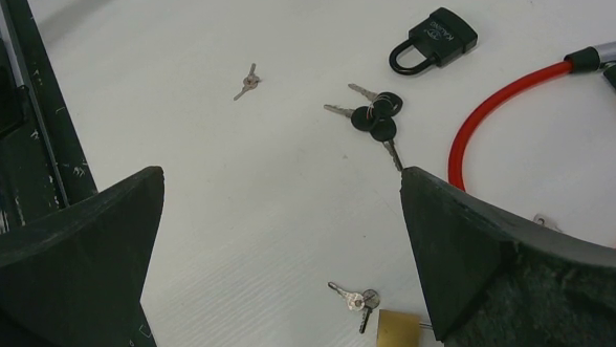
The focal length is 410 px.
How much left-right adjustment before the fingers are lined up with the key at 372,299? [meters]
right: 0.07

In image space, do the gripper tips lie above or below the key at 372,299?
above

